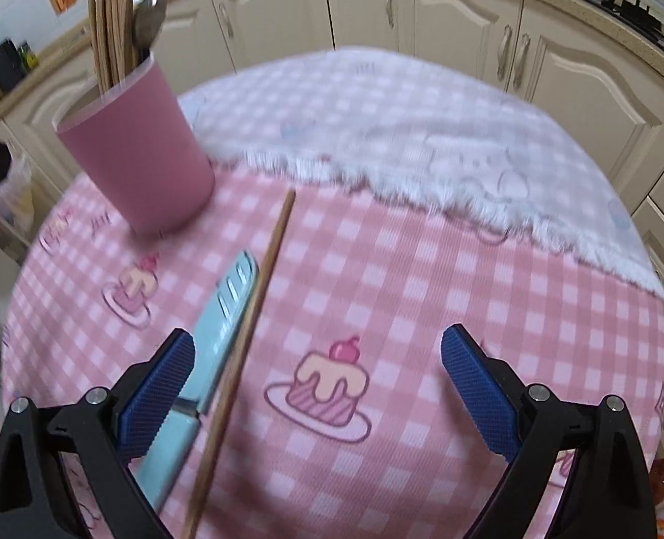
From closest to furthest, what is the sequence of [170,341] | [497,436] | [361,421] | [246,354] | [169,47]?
[497,436]
[170,341]
[361,421]
[246,354]
[169,47]

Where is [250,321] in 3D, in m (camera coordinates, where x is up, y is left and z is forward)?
(-0.029, 0.044, 0.167)

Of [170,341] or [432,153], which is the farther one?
[432,153]

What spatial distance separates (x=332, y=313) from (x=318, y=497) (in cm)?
9.8

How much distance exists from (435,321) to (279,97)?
0.797ft

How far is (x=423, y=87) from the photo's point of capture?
249mm

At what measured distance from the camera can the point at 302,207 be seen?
0.201 m

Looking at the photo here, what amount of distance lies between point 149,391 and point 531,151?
0.904 feet

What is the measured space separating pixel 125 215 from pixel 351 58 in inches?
10.82

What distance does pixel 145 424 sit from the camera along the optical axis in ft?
0.227

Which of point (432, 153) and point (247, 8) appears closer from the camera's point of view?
point (432, 153)

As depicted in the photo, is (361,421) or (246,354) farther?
(246,354)

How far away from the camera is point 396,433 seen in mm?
134

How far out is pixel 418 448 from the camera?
129 mm

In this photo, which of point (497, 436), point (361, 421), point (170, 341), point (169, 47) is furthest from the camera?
point (169, 47)

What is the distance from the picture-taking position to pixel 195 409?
0.144 meters

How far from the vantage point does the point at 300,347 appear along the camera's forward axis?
16.0cm

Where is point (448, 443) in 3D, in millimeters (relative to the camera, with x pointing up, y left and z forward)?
(-85, -56, 128)

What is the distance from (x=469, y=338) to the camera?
103 millimetres

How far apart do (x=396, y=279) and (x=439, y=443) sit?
0.299ft

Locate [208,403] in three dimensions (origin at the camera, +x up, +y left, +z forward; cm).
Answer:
(-7.3, 6.5, 14.8)

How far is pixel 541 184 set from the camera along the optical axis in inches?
7.31
